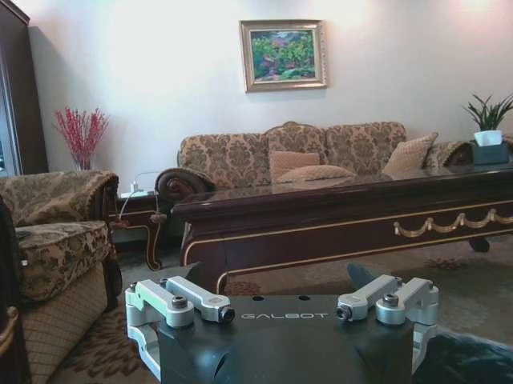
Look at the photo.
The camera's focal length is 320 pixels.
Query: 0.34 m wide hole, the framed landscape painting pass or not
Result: No
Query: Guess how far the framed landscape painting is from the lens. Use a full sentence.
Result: The framed landscape painting appears at a camera distance of 3.00 m.
